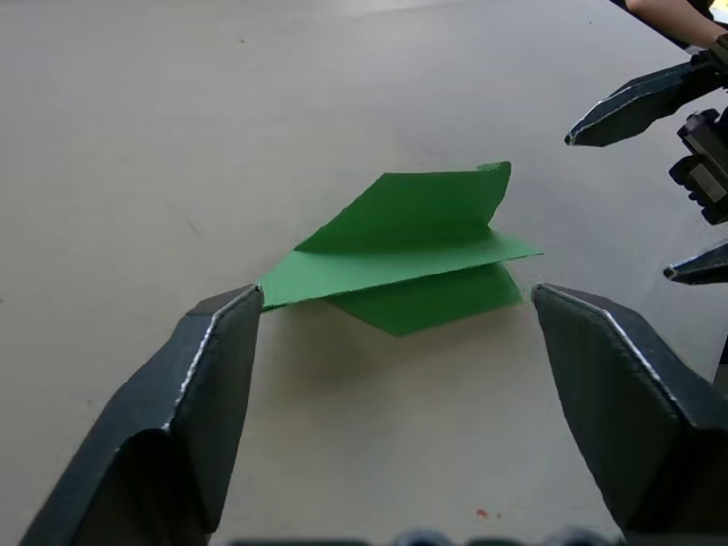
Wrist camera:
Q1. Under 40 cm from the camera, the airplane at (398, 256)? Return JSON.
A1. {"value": true}

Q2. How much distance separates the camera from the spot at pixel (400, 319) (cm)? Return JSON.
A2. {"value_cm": 19.4}

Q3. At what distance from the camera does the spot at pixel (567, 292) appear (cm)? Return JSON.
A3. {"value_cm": 8.9}

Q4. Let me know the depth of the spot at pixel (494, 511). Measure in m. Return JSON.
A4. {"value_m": 0.154}

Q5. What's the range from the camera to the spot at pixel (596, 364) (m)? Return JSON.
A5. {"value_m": 0.075}

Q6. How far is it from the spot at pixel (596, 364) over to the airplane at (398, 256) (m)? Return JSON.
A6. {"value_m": 0.121}

